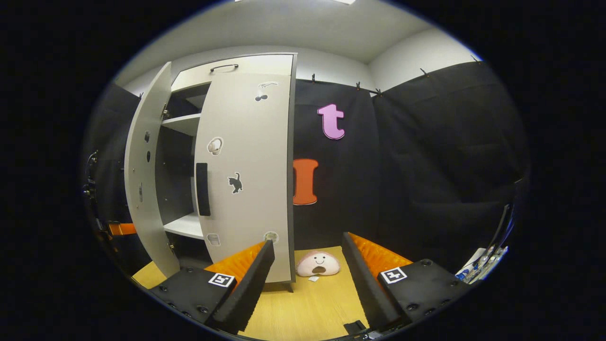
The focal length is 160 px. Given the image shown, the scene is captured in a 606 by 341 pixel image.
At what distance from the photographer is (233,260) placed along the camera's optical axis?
3.69 inches

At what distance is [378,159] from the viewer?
106.1 centimetres

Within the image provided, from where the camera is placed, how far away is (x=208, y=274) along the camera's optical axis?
0.06 metres

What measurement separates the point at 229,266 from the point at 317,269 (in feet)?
2.43

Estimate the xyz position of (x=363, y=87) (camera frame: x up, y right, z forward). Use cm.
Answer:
(94.0, 57.6, 113.8)

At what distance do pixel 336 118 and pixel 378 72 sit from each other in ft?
3.03

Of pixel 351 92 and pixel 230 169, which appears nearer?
pixel 230 169

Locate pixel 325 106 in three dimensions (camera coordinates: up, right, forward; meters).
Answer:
(0.572, 0.167, 1.013)

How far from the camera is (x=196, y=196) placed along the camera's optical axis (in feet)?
1.05

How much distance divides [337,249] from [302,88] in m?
1.39

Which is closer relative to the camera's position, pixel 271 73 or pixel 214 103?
pixel 214 103

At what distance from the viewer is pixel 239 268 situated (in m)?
0.08

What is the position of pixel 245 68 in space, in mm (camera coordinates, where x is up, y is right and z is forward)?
(430, -207, 388)

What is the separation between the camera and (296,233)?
0.97m

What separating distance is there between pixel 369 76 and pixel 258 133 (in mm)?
1558

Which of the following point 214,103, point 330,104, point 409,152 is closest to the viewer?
point 214,103

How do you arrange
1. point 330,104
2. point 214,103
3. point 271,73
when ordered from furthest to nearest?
point 330,104, point 271,73, point 214,103

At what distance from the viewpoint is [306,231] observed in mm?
976

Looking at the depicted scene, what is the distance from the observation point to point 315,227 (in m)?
0.98

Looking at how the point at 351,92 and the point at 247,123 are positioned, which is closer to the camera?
the point at 247,123

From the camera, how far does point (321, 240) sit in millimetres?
988

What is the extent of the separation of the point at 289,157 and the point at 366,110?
1.00m

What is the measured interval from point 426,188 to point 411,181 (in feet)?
0.41
